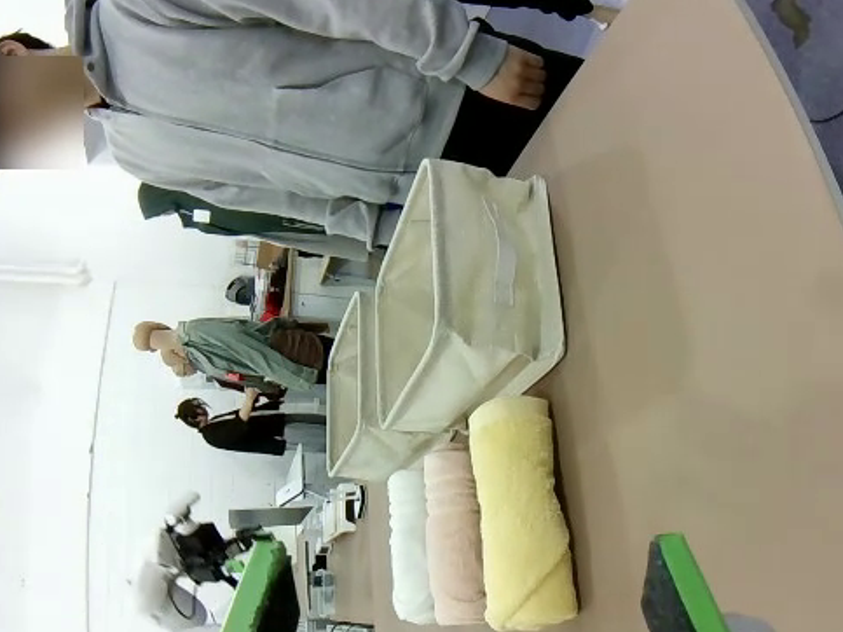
| the yellow towel grip opening | 8 centimeters |
| the yellow towel max extent | 21 centimeters |
| the yellow towel camera distance | 55 centimeters |
